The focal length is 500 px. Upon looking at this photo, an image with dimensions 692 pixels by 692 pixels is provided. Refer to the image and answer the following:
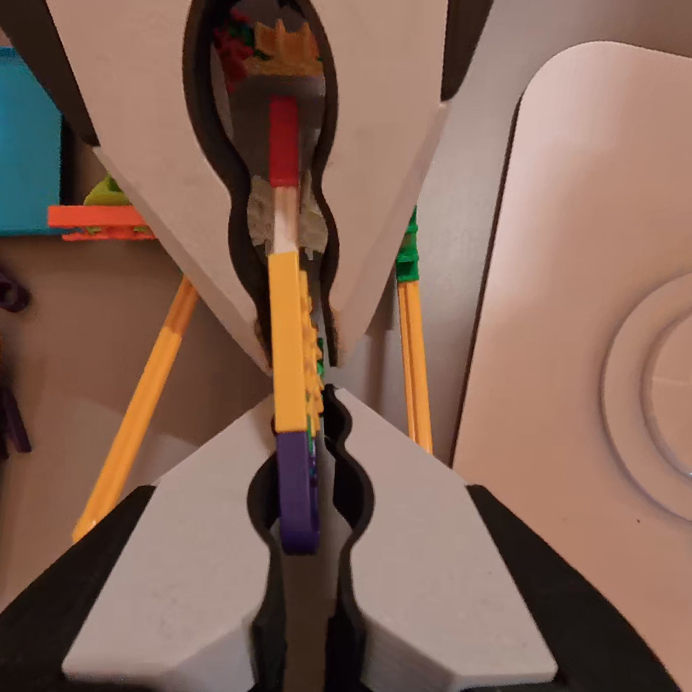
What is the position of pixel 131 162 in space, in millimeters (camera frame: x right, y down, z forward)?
(-41, -33, 100)

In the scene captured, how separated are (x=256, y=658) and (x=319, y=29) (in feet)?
0.327

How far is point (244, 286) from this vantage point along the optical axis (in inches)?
4.47

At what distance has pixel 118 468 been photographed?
0.107 meters

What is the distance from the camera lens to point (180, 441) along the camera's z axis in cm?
16.0

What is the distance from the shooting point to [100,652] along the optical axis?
57 mm

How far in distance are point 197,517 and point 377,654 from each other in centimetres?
3.7

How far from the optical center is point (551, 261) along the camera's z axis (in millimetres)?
183

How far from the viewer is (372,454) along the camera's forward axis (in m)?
0.101

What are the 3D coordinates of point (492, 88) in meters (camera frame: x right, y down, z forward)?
(0.049, -0.085, 0.198)

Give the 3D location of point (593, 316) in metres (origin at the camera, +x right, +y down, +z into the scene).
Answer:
(0.082, -0.007, 0.180)

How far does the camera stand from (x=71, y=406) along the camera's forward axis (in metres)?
0.159

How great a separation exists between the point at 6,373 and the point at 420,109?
14.6 cm

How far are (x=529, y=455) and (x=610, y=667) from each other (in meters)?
0.110

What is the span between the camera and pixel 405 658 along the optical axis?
0.200 ft

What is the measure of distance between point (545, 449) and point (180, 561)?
0.132 m

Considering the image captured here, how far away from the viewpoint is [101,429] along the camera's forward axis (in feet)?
0.519
